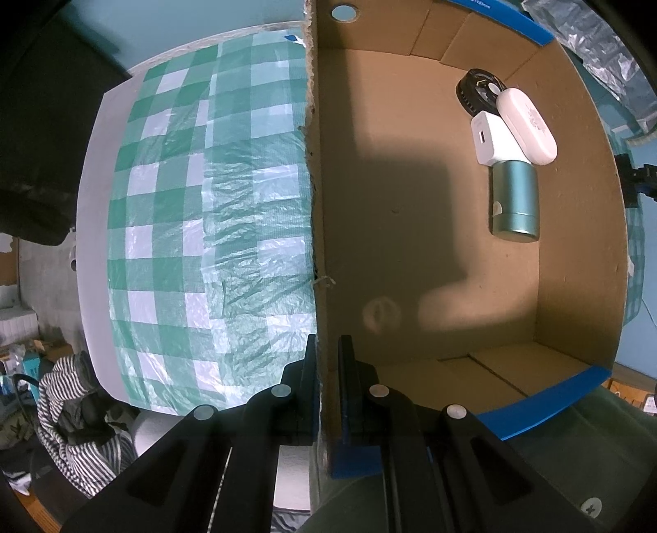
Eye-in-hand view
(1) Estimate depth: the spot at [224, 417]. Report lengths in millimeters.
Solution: About 68 mm.
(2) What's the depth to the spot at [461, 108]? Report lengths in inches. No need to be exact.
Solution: Roughly 7 in.
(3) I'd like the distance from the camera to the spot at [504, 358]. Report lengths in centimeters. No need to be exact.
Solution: Close to 17 cm.
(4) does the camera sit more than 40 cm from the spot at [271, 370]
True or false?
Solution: False.
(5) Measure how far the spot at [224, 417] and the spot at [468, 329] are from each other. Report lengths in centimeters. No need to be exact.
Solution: It comes to 20 cm.
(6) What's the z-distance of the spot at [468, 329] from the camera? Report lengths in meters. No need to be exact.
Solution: 0.19 m.
